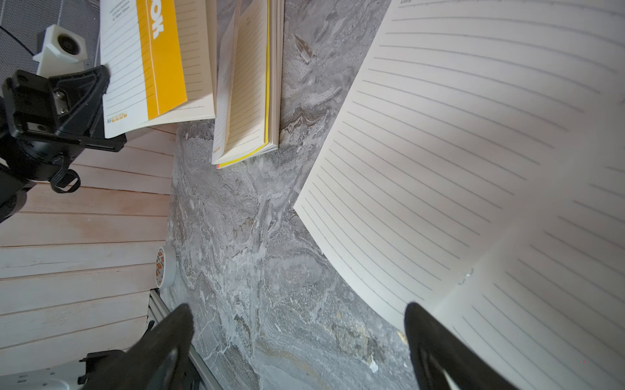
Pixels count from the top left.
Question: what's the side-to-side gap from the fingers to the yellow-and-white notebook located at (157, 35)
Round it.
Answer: Something like 0.13 metres left.

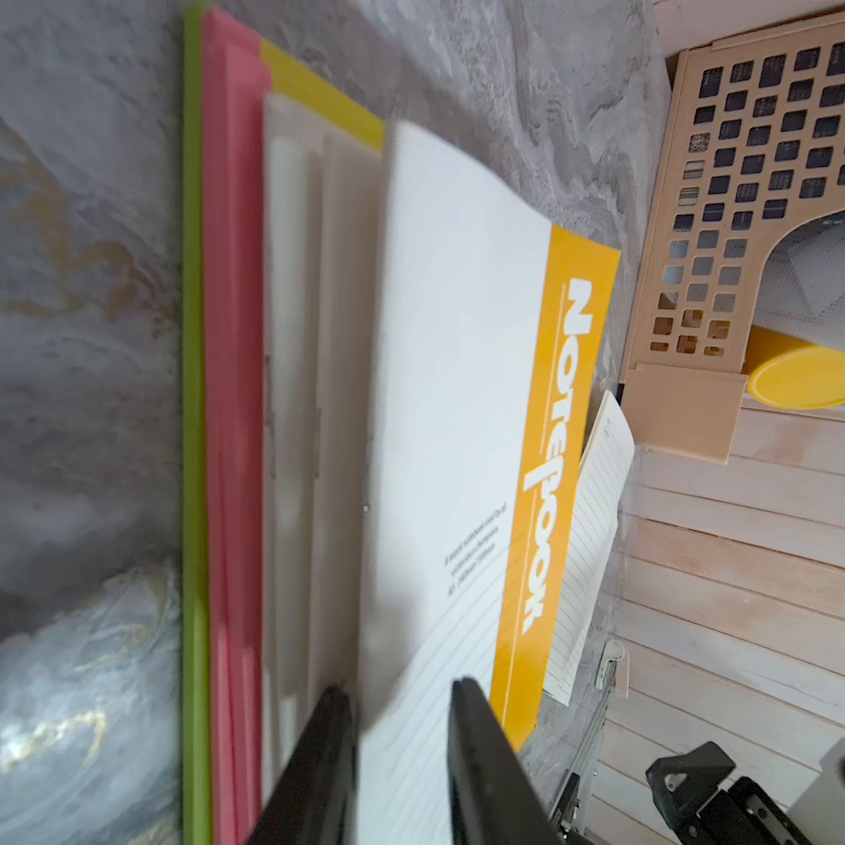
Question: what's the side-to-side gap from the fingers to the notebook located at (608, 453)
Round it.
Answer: Something like 0.16 metres right.

